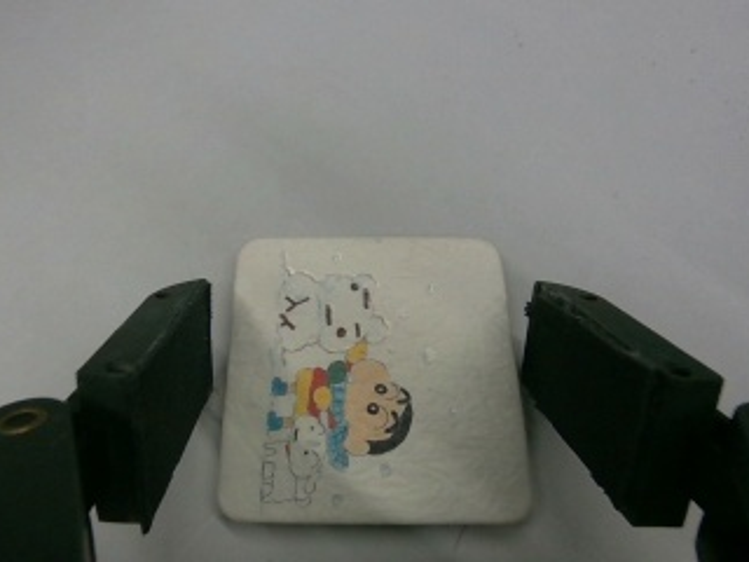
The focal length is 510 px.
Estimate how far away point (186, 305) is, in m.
0.08
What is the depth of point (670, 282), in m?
0.11
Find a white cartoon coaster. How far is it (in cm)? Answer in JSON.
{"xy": [375, 429], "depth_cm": 9.6}
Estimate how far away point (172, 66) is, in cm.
14.2
